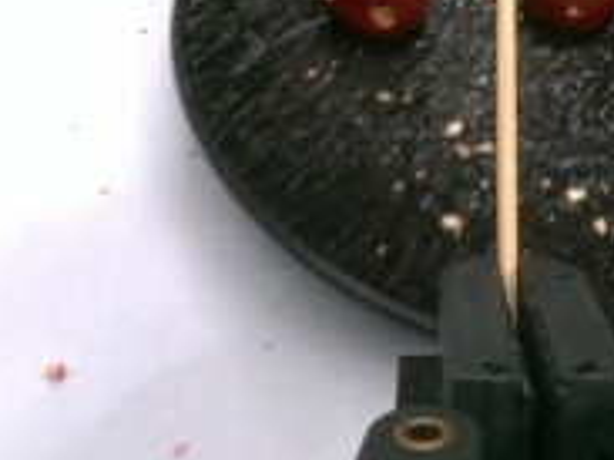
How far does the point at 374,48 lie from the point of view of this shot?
19.9 centimeters, roughly.

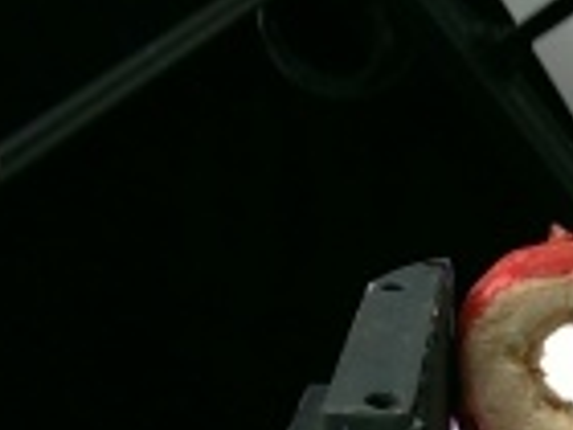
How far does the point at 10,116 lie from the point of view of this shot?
127.9 centimeters, roughly.

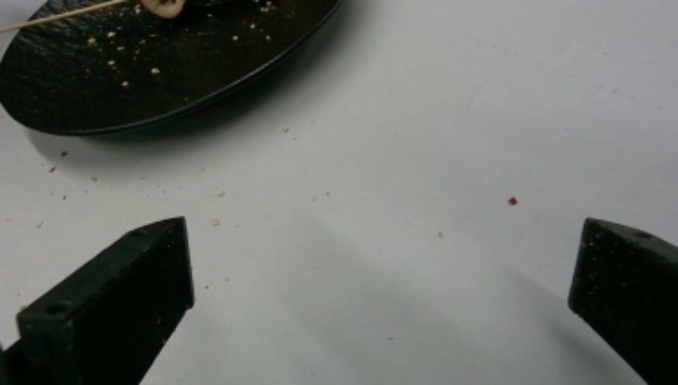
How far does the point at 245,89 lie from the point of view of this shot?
19.5 centimeters, roughly.

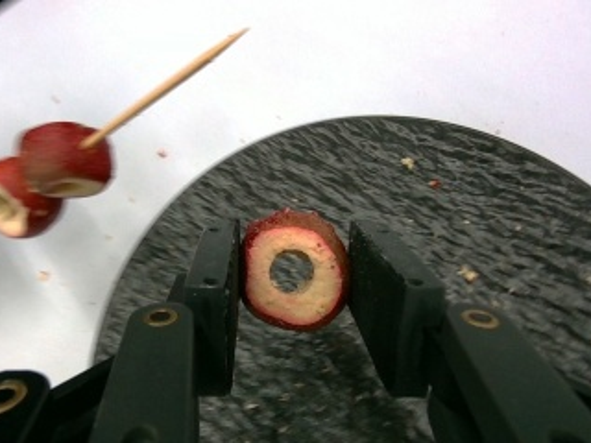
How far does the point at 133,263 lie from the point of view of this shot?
17.1 centimeters, roughly.

